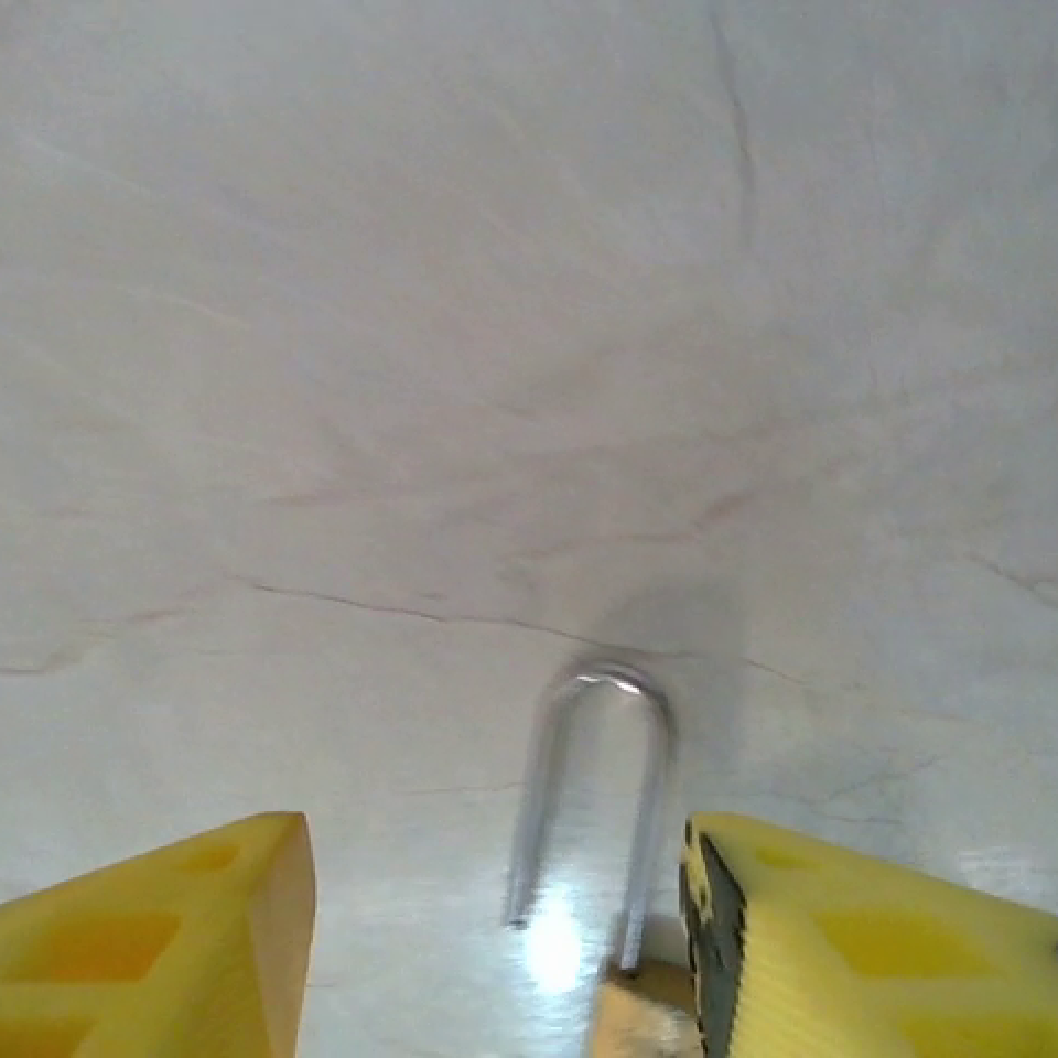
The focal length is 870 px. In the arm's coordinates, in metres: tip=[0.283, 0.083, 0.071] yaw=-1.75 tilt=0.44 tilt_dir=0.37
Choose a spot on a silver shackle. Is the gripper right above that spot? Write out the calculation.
Silver shackle: at (653, 805)
Where the gripper would land: (579, 695)
Offset right in the image ≈ 0.013 m
Offset up in the image ≈ -0.020 m
Image right, in the arm's axes = (cos(yaw), sin(yaw)) = (cos(-1.75), sin(-1.75)) = (-0.178, -0.984)
Image up, in the arm's axes = (-sin(yaw), cos(yaw)) = (0.984, -0.178)
Move = offset right × image right + offset up × image up = 0.013 × (-0.178, -0.984) + (-0.020) × (0.984, -0.178) = (-0.022, -0.009) m
Goal = tip + move = (0.283, 0.083) + (-0.022, -0.009) = (0.261, 0.074) m
Distance to move = √((-0.022)² + (-0.009)²) = 0.024 m
Lined up (within 0.02 m)? 0.024 ≥ 0.02, so no
